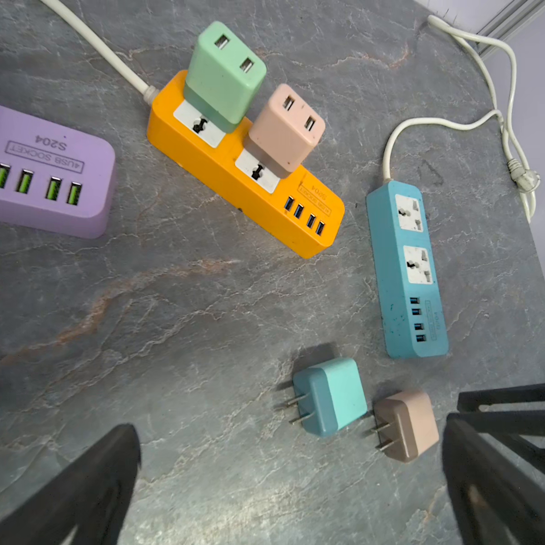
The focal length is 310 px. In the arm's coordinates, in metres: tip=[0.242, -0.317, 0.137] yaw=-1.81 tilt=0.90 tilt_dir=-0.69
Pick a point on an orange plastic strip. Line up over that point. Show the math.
Orange plastic strip: at (241, 178)
Where the gripper would land: (186, 410)
Offset right in the image ~ 0.018 m
Offset up in the image ~ 0.146 m
Image right, in the arm's axes = (cos(yaw), sin(yaw)) = (cos(-1.81), sin(-1.81)) = (-0.237, -0.972)
Image up, in the arm's axes = (-sin(yaw), cos(yaw)) = (0.972, -0.237)
Move = offset right * image right + offset up * image up = 0.018 * (-0.237, -0.972) + 0.146 * (0.972, -0.237) = (0.138, -0.052) m
New position = tip + move = (0.242, -0.317) + (0.138, -0.052) = (0.380, -0.369) m
Length of the move = sqrt(0.138**2 + (-0.052)**2) = 0.147 m
Already lined up (within 0.02 m)? 0.147 >= 0.02, so no
